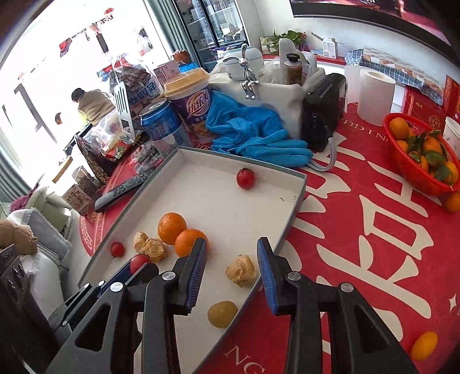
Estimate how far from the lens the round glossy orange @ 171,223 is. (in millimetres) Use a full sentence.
The camera is separated from the round glossy orange @ 171,223 by 183 mm.
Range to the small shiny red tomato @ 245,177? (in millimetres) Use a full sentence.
Relative to the camera, the small shiny red tomato @ 245,177 sits at a depth of 211 mm.
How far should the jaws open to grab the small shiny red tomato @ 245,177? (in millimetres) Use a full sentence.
The width across the small shiny red tomato @ 245,177 works out to 23 mm.
